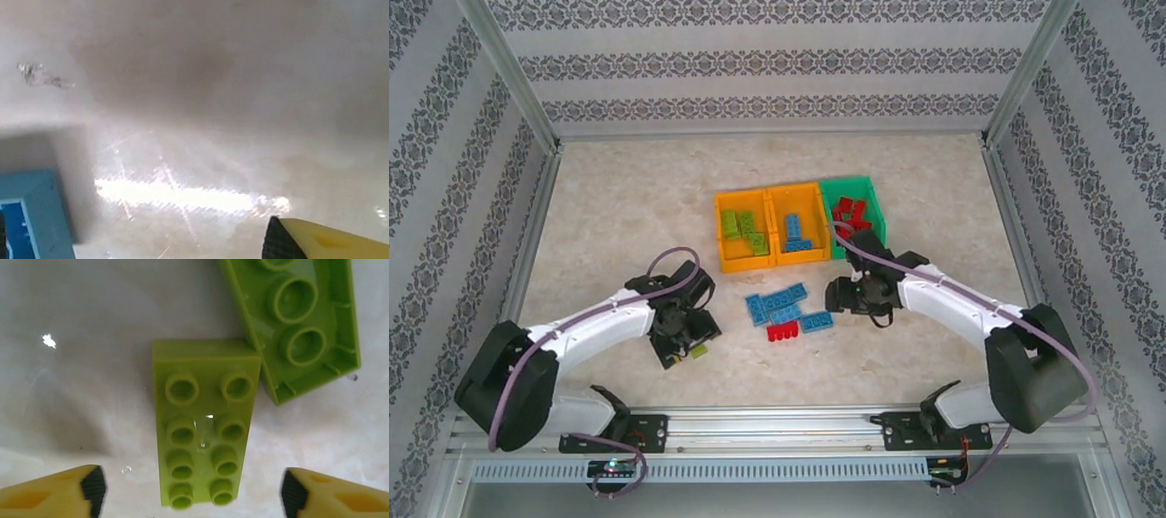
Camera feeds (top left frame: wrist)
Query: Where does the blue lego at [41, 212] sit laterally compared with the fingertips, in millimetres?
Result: 25 mm left
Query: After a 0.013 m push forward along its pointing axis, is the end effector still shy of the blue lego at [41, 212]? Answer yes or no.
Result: yes
